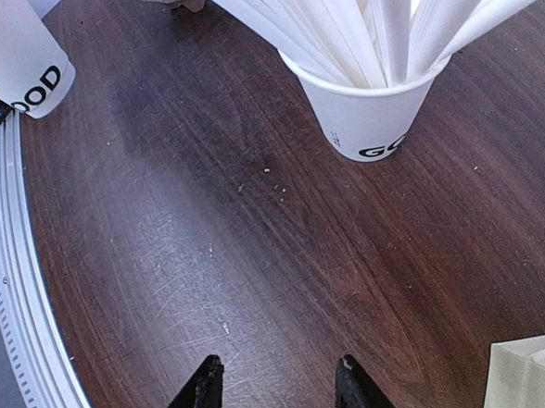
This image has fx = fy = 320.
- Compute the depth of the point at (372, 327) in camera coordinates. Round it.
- 20 cm
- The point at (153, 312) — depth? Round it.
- 24 cm
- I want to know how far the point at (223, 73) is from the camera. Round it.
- 28 cm
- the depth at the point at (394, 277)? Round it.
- 20 cm
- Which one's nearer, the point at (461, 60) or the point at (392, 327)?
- the point at (392, 327)
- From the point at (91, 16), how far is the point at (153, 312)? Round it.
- 48 cm
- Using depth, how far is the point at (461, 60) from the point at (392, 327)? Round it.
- 23 cm
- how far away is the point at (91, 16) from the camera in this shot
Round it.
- 40 cm
